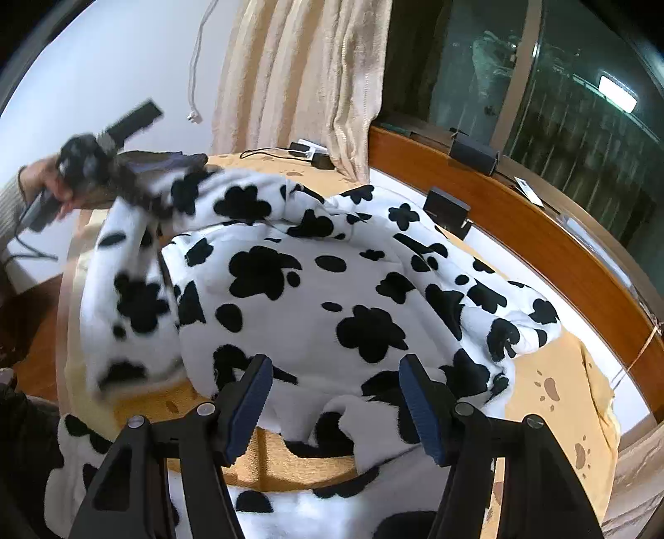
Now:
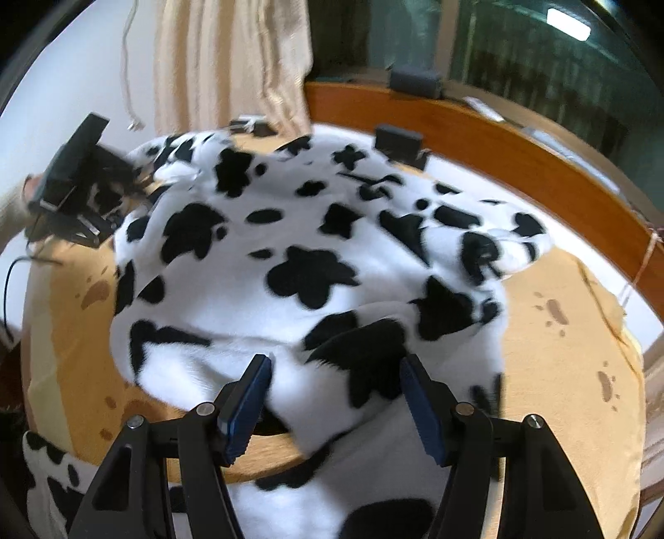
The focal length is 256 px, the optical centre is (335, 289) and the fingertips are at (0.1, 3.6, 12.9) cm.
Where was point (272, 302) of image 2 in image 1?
[338, 351]
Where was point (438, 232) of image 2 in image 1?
[473, 312]
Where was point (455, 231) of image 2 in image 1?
[487, 314]
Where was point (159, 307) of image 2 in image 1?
[239, 336]
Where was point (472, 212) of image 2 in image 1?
[501, 293]
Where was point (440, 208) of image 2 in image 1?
[475, 285]
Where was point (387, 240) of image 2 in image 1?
[431, 311]
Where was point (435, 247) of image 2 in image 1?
[468, 324]
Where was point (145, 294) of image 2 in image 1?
[222, 320]
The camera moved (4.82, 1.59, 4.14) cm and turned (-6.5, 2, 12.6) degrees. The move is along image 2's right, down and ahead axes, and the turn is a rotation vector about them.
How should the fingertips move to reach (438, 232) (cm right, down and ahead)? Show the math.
Match in image 1: (473, 312)
Lens distortion: too large to triangulate
Estimated depth: about 19.9 cm
Right of the camera: about 8.6 cm
Down from the camera: about -4.8 cm
From the fingertips = (right, down, depth) - fingertips = (8.6, -4.8, 19.9) - (0.1, 3.6, 12.9) = (8.5, -8.4, 7.0) cm
Between the fingers? no
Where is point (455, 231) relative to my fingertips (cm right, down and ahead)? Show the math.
Match in image 1: (487, 314)
Lens distortion: too large to triangulate
Estimated depth: about 18.7 cm
Right of the camera: about 9.7 cm
Down from the camera: about -4.7 cm
From the fingertips = (right, down, depth) - fingertips = (9.7, -4.7, 18.7) - (0.1, 3.6, 12.9) = (9.6, -8.3, 5.8) cm
Between the fingers? no
